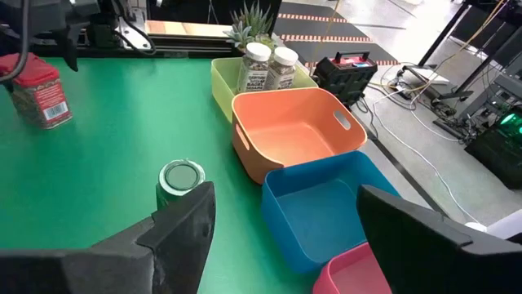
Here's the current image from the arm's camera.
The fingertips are 24 cm off the table.
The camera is 33 cm above the table.
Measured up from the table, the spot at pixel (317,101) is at 6 cm.
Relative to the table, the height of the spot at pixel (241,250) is 0 cm.
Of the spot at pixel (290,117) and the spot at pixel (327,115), the spot at pixel (327,115) is higher.
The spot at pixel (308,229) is 0 cm above the table.
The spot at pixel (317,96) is 7 cm above the table.
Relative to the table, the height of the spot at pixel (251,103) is 6 cm.
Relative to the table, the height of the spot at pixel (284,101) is 6 cm.
